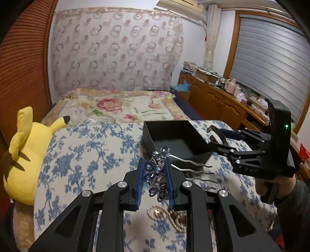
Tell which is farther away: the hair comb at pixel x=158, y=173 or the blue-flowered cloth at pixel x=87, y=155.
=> The blue-flowered cloth.
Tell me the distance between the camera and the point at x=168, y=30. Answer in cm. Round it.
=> 152 centimeters.
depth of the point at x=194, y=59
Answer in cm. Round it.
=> 204 centimeters.
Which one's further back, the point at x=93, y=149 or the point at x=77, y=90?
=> The point at x=77, y=90.
